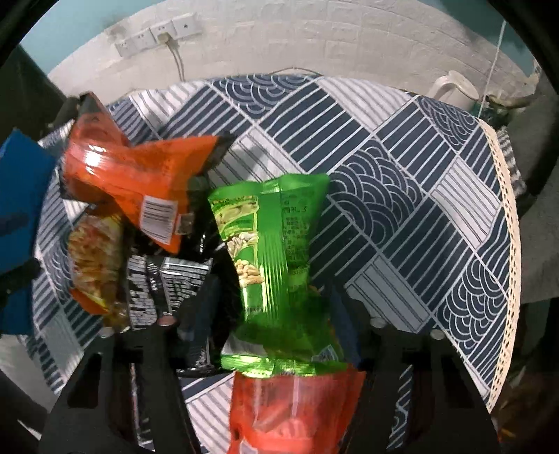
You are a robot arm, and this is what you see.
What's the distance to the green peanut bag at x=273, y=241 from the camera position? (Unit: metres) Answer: about 0.10 m
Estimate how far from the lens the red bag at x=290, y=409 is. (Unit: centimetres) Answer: about 10 cm
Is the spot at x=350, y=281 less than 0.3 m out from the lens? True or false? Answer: true
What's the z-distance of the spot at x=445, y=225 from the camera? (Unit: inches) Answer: about 6 in
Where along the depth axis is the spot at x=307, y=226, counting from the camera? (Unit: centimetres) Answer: about 11 cm
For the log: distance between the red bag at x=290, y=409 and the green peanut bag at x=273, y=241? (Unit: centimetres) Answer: about 11 cm
